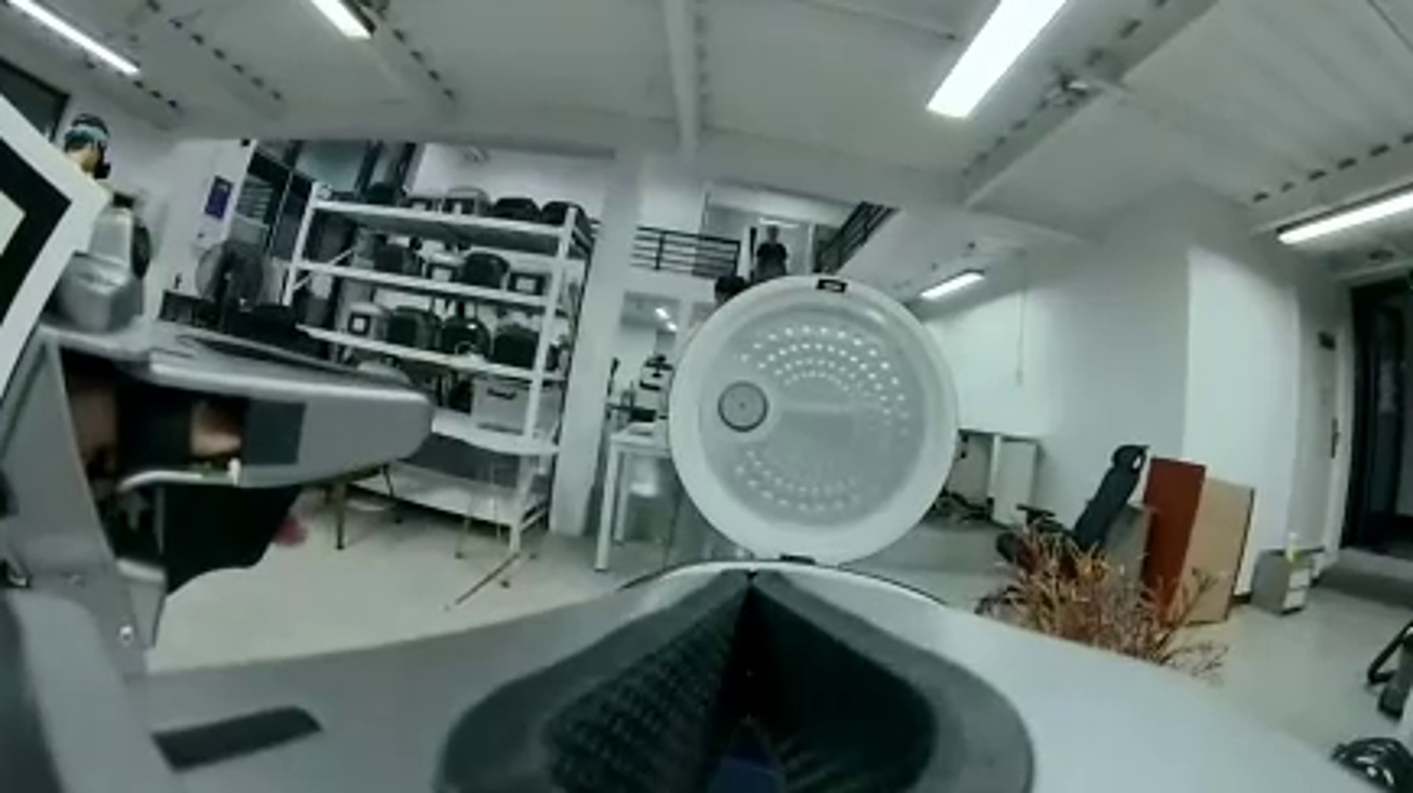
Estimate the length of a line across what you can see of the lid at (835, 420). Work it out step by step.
True size ≈ 26.4 cm
Edges: (670, 420), (956, 420)
Apparent size = 956 − 670 = 286 px
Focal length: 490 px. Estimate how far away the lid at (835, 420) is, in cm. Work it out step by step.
Depth = focal length × true size / apparent size = 490 × 26.4 / 286 = 45.2 cm
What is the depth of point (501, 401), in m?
2.599
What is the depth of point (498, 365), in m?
2.518
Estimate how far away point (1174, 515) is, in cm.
230.1
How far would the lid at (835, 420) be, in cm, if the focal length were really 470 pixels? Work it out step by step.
Depth = focal length × true size / apparent size = 470 × 26.4 / 286 = 43.4 cm
